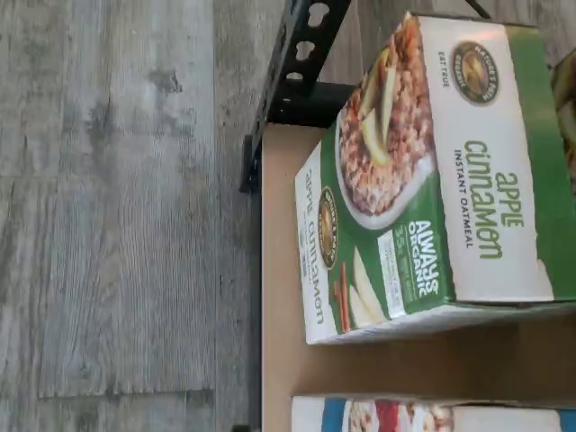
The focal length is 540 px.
Find the distance between the point at (392, 20) and the green-and-white apple cinnamon carton at (432, 170).
(1) 43 cm (2) 26 cm (3) 70 cm
1
Along the viewing direction, how far away is the green-and-white apple cinnamon carton at (432, 170)?
(1) 31 cm (2) 21 cm
2
How far are the point at (328, 189) and the point at (517, 216) from each other?
(1) 4 cm (2) 13 cm (3) 7 cm
2
